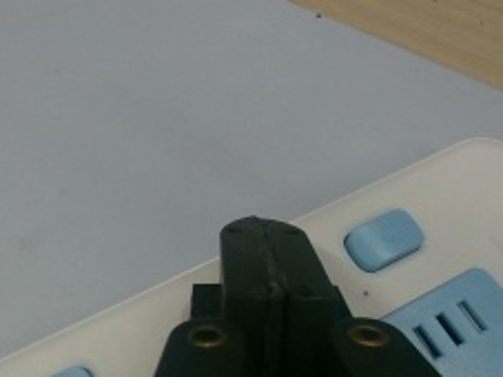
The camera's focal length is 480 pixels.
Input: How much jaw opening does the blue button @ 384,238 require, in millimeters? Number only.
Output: 11
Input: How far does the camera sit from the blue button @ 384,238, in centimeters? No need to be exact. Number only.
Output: 12
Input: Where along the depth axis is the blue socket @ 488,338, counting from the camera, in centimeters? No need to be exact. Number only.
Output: 11
